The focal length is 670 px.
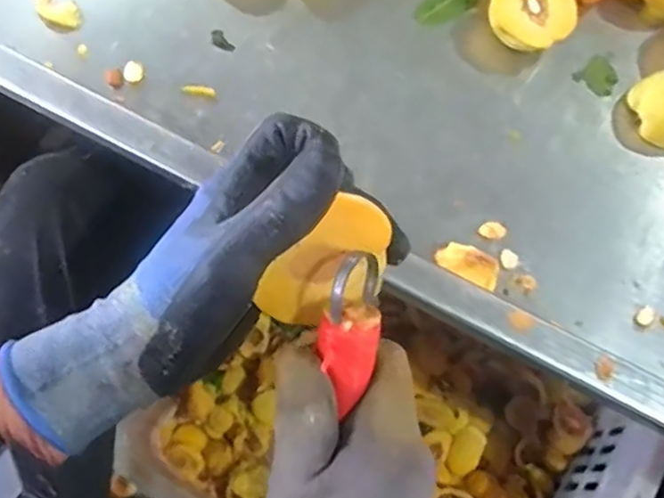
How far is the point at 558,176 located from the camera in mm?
466

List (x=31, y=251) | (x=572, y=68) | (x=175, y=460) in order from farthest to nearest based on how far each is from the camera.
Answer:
1. (x=175, y=460)
2. (x=572, y=68)
3. (x=31, y=251)

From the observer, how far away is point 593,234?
1.485 feet

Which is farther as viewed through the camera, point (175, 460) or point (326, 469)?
point (175, 460)

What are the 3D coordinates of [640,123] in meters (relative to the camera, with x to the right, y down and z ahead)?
(0.201, -0.083, 0.472)

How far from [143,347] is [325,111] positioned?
0.24 m

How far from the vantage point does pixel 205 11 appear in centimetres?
46.8

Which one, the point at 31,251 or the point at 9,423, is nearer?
the point at 9,423

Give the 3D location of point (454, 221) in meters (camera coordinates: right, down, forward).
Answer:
(0.075, -0.017, 0.438)

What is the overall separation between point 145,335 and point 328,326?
0.07 metres

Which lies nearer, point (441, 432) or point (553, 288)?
point (553, 288)

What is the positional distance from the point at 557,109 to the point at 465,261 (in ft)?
0.47

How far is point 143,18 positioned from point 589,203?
324mm

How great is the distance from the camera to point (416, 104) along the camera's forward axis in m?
0.47

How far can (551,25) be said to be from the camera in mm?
469

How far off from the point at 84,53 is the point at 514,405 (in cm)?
47.4

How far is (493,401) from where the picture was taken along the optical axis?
2.123 feet

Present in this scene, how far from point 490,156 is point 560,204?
5.4cm

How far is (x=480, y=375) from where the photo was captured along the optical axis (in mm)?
665

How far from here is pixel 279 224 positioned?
10.09 inches

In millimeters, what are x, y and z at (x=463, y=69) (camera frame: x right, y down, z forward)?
(89, -123, 479)

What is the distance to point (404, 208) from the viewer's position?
1.433ft

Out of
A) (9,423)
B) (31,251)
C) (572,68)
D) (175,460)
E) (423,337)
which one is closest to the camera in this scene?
(9,423)
